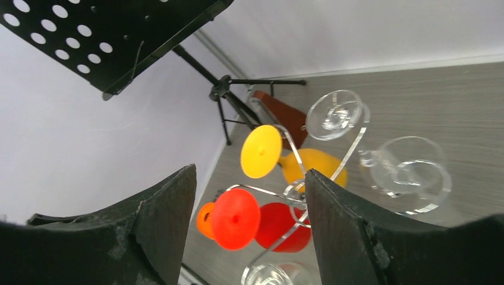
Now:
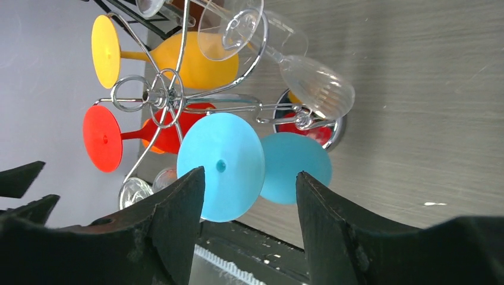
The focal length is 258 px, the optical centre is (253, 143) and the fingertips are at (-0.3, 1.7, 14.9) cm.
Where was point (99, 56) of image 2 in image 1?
[249, 151]
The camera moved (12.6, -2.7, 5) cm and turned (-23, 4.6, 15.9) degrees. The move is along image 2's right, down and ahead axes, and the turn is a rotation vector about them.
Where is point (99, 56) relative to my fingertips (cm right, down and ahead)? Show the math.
Same point in image 1: (249, 151)
Lens distortion: small
Corrected for the turn = (249, 151) rotated by (23, -4.6, -15.9) degrees = (215, 48)
Disparity in x = 215 − 99 = 116 px
Pixels from centre = 215 − 253 = -38 px
Depth = (focal length × move right − pixels from centre × move ahead) ÷ disparity = (258 × 12.6 − (-38) × 5) ÷ 116 = (3250.8 − (-190)) ÷ 116 = 3440.8 ÷ 116 = 29.7 cm
Right of the camera ≈ -18.0 cm
Down from the camera ≈ -10.1 cm
Offset = (right, down, depth) − fingertips = (-18.0, -10.1, 29.7) − (-0.3, 1.7, 14.9) = (-17.7, -11.8, 14.8) cm
Would closing now pinch that exact spot? no
